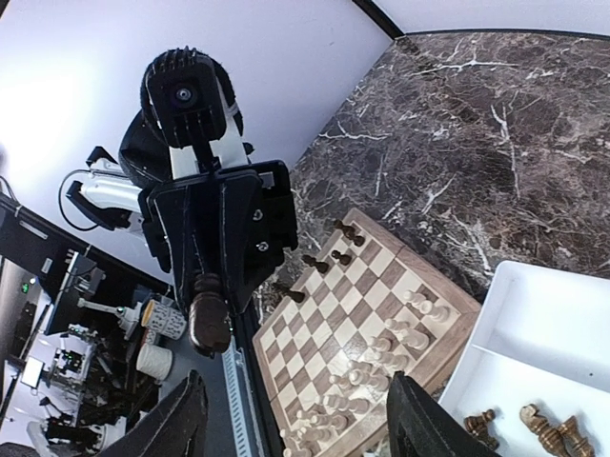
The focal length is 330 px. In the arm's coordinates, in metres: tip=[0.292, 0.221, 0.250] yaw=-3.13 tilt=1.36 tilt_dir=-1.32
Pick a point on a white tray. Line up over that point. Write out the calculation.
White tray: at (537, 349)
Spot straight below the gripper: (507, 425)
Offset right in the picture ≈ 0.045 m
Offset up in the picture ≈ 0.053 m
Picture right, in the arm's axes = (cos(yaw), sin(yaw)) = (cos(-3.13), sin(-3.13)) = (-1.000, -0.012)
Picture up, in the arm's axes = (-sin(yaw), cos(yaw)) = (0.012, -1.000)
Move = offset right × picture right + offset up × picture up = 0.045 × (-1.000, -0.012) + 0.053 × (0.012, -1.000) = (-0.044, -0.054) m
Goal = tip + move = (0.292, 0.221) + (-0.044, -0.054) = (0.248, 0.167) m
Distance to move = √((-0.044)² + (-0.054)²) = 0.070 m
Lined up before the move (within 0.02 m)? 0.070 ≥ 0.02, so no
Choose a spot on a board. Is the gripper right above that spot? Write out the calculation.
Board: at (308, 342)
Spot straight below the gripper: (507, 425)
Offset right in the picture ≈ -0.221 m
Offset up in the picture ≈ 0.175 m
Picture right, in the arm's axes = (cos(yaw), sin(yaw)) = (cos(-3.13), sin(-3.13)) = (-1.000, -0.012)
Picture up, in the arm's axes = (-sin(yaw), cos(yaw)) = (0.012, -1.000)
Move = offset right × picture right + offset up × picture up = -0.221 × (-1.000, -0.012) + 0.175 × (0.012, -1.000) = (0.223, -0.172) m
Goal = tip + move = (0.292, 0.221) + (0.223, -0.172) = (0.515, 0.049) m
Distance to move = √(0.223² + (-0.172)²) = 0.282 m
Lined up (within 0.02 m)? 0.282 ≥ 0.02, so no
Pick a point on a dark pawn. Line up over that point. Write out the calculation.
Dark pawn: at (310, 261)
Spot straight below the gripper: (507, 425)
Offset right in the picture ≈ -0.178 m
Offset up in the picture ≈ 0.276 m
Picture right, in the arm's axes = (cos(yaw), sin(yaw)) = (cos(-3.13), sin(-3.13)) = (-1.000, -0.012)
Picture up, in the arm's axes = (-sin(yaw), cos(yaw)) = (0.012, -1.000)
Move = offset right × picture right + offset up × picture up = -0.178 × (-1.000, -0.012) + 0.276 × (0.012, -1.000) = (0.181, -0.274) m
Goal = tip + move = (0.292, 0.221) + (0.181, -0.274) = (0.473, -0.053) m
Distance to move = √(0.181² + (-0.274)²) = 0.328 m
Lined up before the move (within 0.02 m)? 0.328 ≥ 0.02, so no
